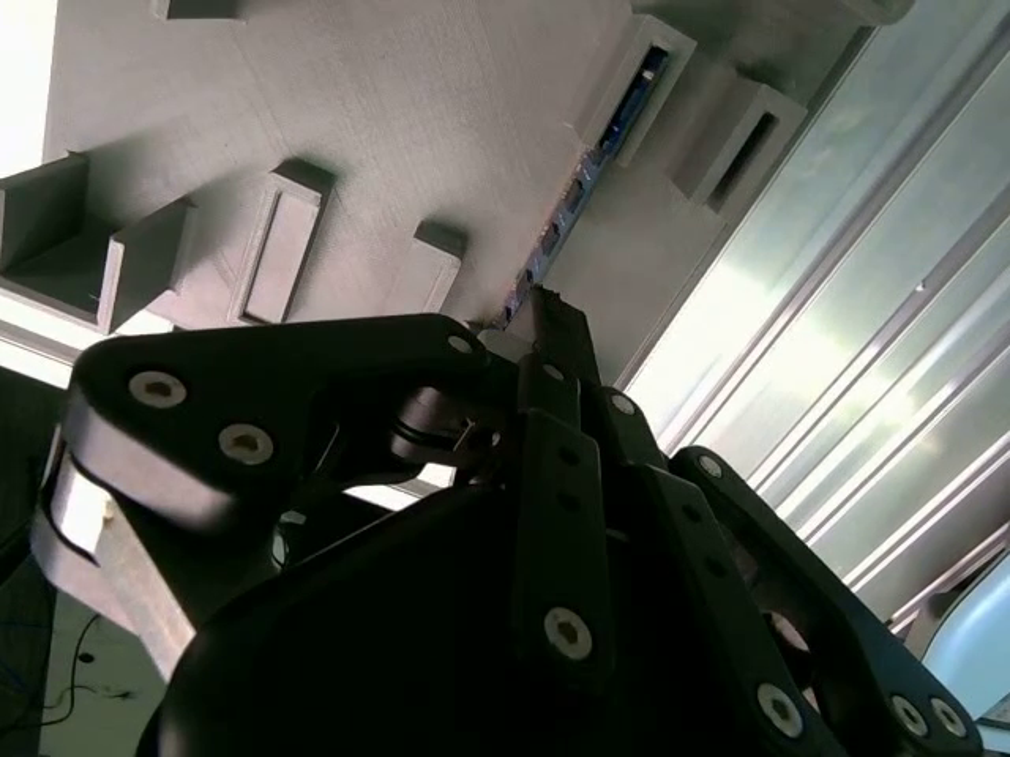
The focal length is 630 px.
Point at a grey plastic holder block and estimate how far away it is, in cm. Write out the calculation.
Pixel: (300, 188)
Edge pixels: (252, 236), (307, 255)
Apparent size = sqrt((307 - 252)^2 + (255 - 236)^2) = 58 px
Real size: about 1.8 cm
Distance = focal length * real size / apparent size = 630 * 1.8 / 58 = 19.6 cm
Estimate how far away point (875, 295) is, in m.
0.224
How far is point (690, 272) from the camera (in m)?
0.216
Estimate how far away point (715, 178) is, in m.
0.174
